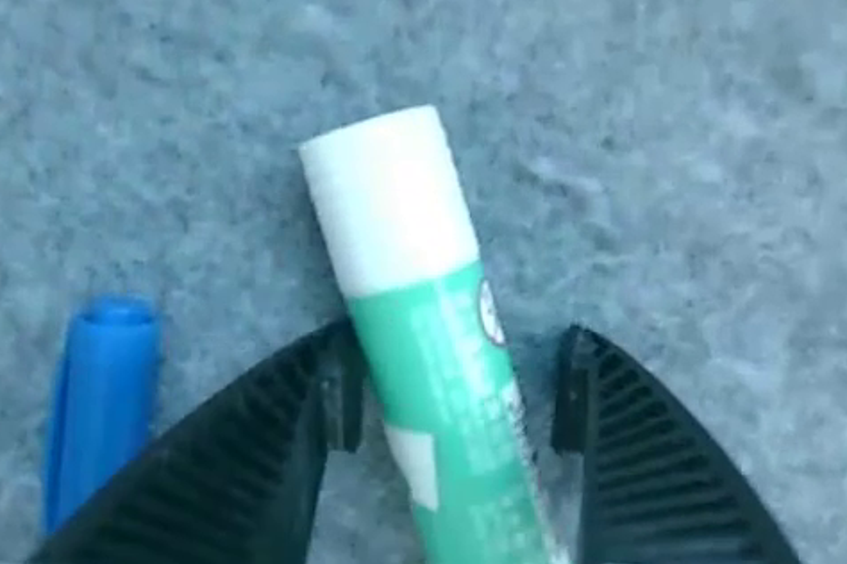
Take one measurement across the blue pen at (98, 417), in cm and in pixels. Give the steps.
Actual size ~ 1.5 cm
Endpoints: (50, 410), (149, 425)
Size in the image = sqrt((149 - 50)**2 + (425 - 410)**2) = 100 px
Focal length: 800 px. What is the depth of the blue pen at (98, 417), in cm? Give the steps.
Distance from the camera = focal length * actual size / size in the image = 800 * 1.5 / 100 = 12.0 cm
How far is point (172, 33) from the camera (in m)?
0.126
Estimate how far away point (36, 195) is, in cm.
12.6
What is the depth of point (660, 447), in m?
0.098
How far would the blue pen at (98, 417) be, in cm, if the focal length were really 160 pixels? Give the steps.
Distance from the camera = focal length * actual size / size in the image = 160 * 1.5 / 100 = 2.4 cm
